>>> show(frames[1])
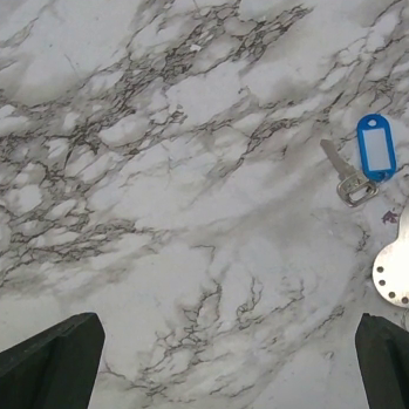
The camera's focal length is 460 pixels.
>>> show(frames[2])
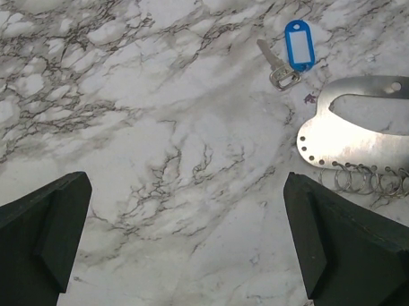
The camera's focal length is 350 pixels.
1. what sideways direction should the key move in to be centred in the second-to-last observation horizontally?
left
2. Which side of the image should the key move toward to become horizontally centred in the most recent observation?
left
